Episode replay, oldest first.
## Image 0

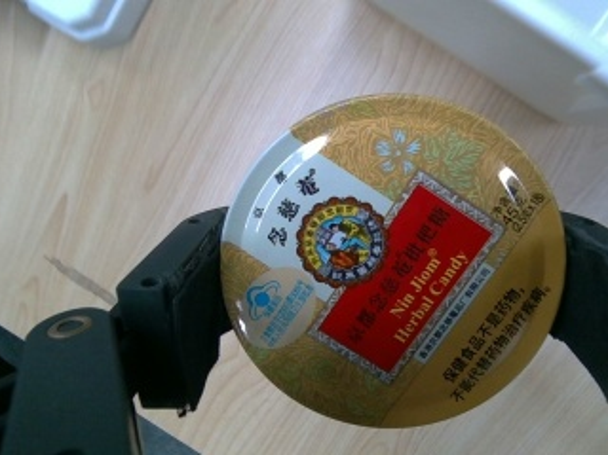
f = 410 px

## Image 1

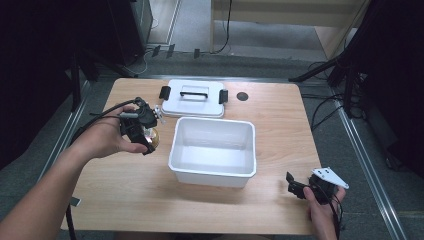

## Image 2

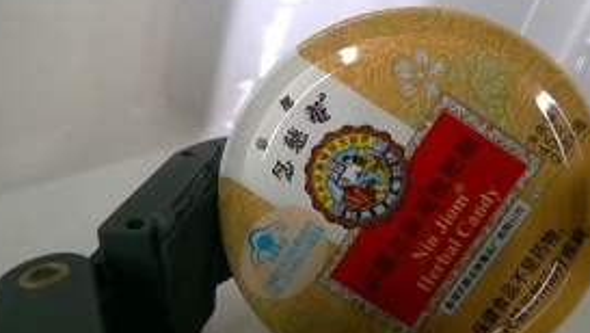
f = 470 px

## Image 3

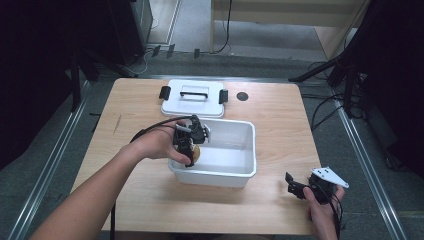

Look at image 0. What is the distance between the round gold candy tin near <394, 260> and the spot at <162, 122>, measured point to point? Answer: 0.234 meters
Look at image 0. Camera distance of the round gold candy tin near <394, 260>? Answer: It's roughly 0.079 meters from the lens.
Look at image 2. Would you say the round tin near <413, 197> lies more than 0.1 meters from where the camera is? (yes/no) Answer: No.
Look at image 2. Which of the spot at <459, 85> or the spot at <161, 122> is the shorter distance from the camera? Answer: The spot at <459, 85> is in front.
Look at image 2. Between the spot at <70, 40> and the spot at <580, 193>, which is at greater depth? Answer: Farther: the spot at <70, 40>
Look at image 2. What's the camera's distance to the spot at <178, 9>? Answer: Approximately 0.179 meters.
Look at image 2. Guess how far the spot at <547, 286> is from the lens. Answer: 0.078 meters, roughly.
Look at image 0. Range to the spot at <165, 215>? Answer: Depth: 0.286 meters.
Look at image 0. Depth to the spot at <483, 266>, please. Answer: Depth: 0.077 meters.
